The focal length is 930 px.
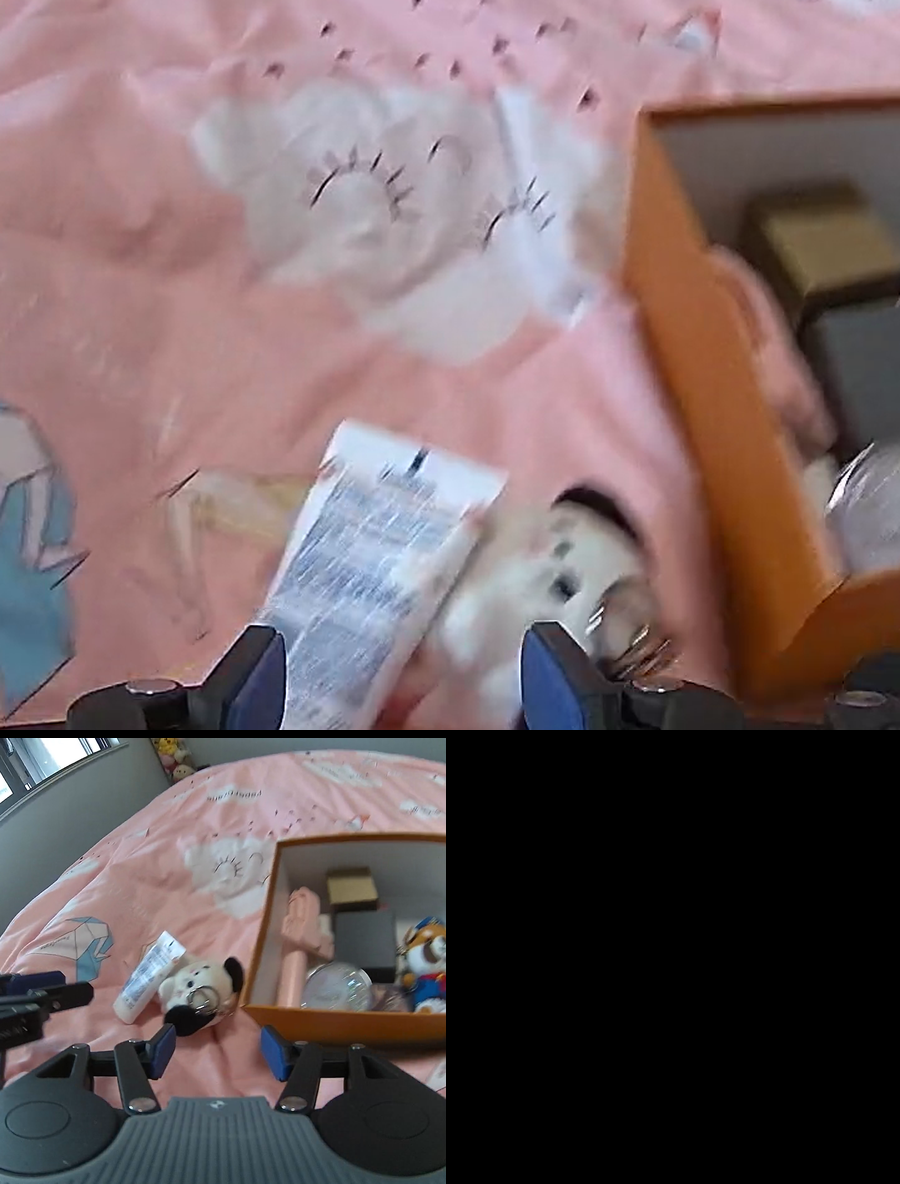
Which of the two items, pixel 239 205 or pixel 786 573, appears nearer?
pixel 786 573

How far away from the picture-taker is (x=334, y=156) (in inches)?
18.08

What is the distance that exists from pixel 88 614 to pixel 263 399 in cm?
13.3

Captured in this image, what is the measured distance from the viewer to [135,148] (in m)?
0.42

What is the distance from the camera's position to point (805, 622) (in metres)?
0.26

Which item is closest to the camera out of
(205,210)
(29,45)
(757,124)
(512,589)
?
(512,589)

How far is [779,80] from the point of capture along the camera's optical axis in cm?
56.1

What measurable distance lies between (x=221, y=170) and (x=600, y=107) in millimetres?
202

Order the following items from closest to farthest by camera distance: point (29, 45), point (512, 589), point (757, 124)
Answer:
point (512, 589) < point (757, 124) < point (29, 45)

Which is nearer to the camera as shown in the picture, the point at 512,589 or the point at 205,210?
the point at 512,589

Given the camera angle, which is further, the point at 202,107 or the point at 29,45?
the point at 29,45

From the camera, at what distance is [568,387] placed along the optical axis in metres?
0.41

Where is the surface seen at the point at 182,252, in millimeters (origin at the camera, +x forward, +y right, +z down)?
(408, -121, -52)

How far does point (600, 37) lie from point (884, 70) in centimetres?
21.4

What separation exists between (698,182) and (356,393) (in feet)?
0.58

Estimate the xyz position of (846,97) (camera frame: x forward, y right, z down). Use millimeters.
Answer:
(369, 173, -118)

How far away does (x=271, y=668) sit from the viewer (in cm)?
13.2

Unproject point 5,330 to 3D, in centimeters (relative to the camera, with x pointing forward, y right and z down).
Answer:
(30.3, -15.6, -1.4)

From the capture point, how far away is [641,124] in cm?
36.1

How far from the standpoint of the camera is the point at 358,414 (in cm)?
38.0

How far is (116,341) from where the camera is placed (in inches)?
14.30

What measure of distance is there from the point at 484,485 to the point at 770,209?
211 millimetres

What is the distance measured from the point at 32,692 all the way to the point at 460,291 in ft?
0.93
